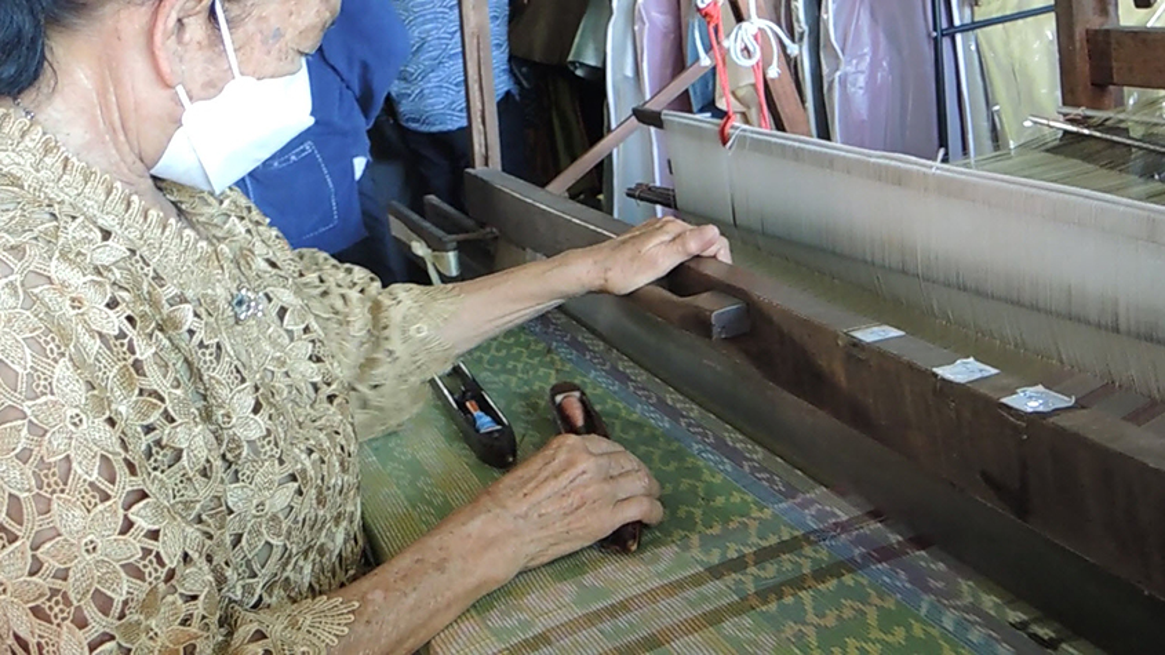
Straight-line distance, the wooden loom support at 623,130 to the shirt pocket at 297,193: 0.6 metres.
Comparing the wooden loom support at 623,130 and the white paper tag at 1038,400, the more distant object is the wooden loom support.
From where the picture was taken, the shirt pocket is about 2.8 metres away.
